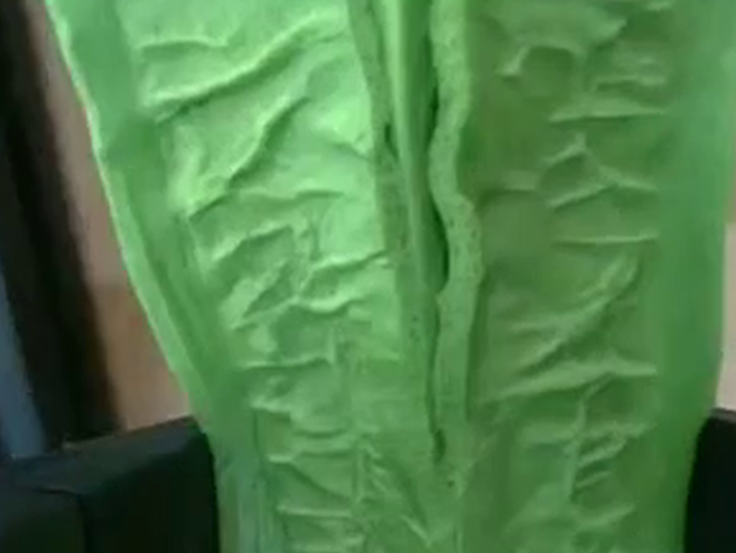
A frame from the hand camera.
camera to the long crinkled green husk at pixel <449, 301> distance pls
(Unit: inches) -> Roughly 3.0 inches from the viewpoint.
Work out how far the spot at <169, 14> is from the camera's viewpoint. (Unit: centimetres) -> Close to 7.2 centimetres.
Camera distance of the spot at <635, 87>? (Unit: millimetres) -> It's roughly 74 millimetres from the lens.
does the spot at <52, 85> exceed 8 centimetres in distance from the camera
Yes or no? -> Yes.
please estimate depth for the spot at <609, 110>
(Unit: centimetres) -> Estimated at 7.4 centimetres.
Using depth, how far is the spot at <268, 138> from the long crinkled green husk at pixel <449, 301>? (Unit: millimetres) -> Looks like 22 millimetres.
